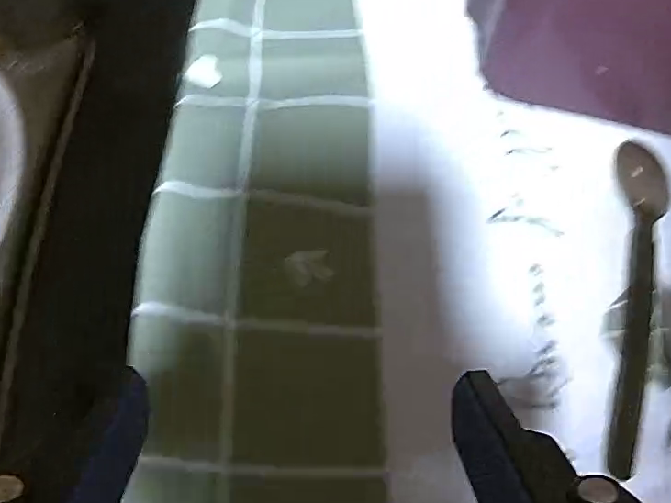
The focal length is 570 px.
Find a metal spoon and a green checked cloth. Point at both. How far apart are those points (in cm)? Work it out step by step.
Metal spoon: pixel (640, 274), depth ≈ 20.4 cm
Green checked cloth: pixel (267, 193), depth ≈ 20.3 cm
Difference in the image plane ≈ 15.7 cm
Depth difference = 20.4 − 20.3 = 0.1 cm
Straight-line distance = √(difference in the image plane² + depth difference²) = √(15.7² + 0.1²) = 15.7 cm
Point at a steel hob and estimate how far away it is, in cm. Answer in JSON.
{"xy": [1, 118], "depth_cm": 20.8}
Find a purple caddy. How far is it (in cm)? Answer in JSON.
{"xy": [652, 36], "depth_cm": 19.9}
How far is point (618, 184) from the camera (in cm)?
22.8
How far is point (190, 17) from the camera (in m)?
0.254
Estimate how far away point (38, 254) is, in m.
0.183
